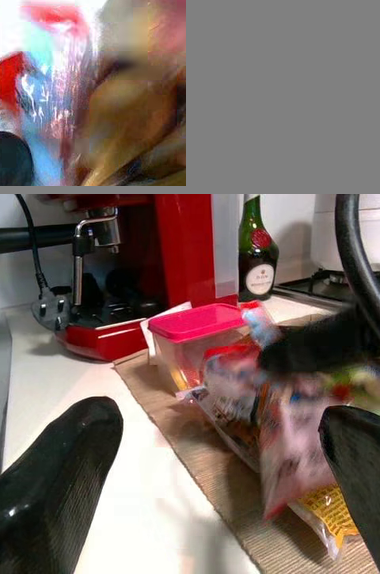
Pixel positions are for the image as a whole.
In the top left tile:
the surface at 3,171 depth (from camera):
8.5 cm
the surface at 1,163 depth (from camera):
8.4 cm
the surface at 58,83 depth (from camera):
10.2 cm
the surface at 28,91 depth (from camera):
10.4 cm
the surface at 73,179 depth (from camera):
10.0 cm
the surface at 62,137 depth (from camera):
10.1 cm
